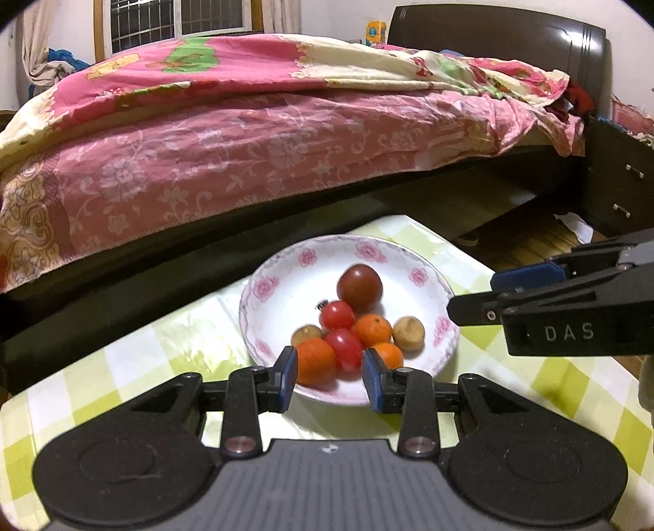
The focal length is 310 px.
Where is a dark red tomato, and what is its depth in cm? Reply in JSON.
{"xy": [337, 314], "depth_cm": 24.4}
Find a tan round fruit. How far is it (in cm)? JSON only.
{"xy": [407, 331], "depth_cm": 23.3}
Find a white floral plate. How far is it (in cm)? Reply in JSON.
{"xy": [280, 297], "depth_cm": 28.2}
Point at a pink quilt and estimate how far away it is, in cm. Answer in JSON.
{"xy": [98, 190], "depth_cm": 20.2}
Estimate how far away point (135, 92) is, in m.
0.199
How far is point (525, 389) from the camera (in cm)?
21.4
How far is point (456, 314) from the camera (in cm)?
17.0
